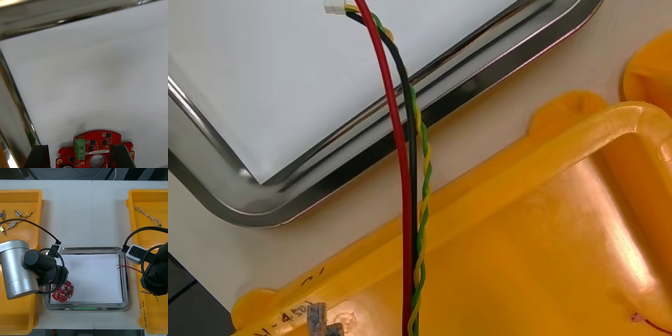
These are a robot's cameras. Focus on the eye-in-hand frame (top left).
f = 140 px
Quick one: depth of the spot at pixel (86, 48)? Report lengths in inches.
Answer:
5.0
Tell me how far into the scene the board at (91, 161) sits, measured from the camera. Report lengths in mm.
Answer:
155
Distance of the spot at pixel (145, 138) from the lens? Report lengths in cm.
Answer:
16.7
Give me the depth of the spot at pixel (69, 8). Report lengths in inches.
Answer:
4.6
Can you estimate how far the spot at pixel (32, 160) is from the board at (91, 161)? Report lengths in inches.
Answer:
3.5
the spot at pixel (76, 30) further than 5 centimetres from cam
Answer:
Yes.
